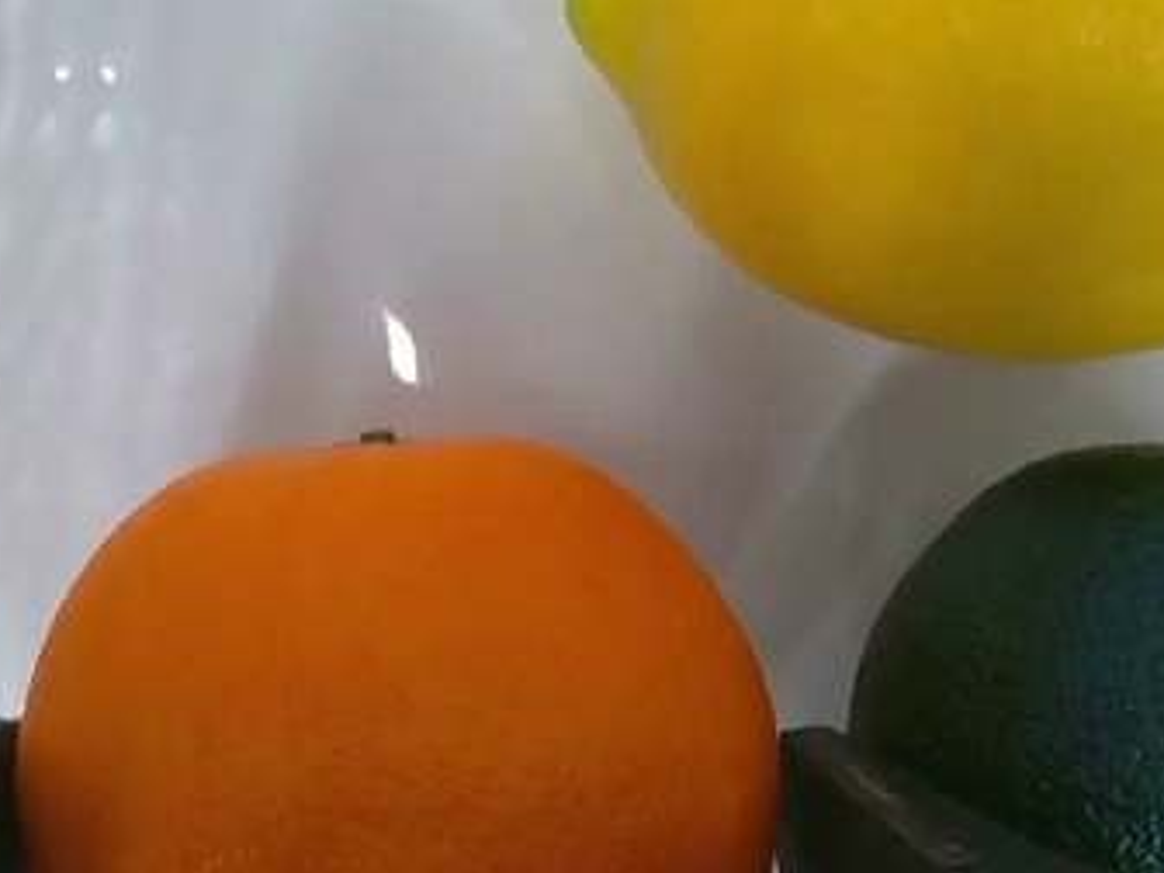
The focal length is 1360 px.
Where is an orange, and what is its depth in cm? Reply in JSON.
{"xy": [400, 725], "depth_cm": 10.8}
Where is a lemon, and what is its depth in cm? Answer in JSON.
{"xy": [1034, 32], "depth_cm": 10.9}
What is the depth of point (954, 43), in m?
0.112
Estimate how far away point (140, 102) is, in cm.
17.4
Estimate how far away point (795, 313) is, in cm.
17.3
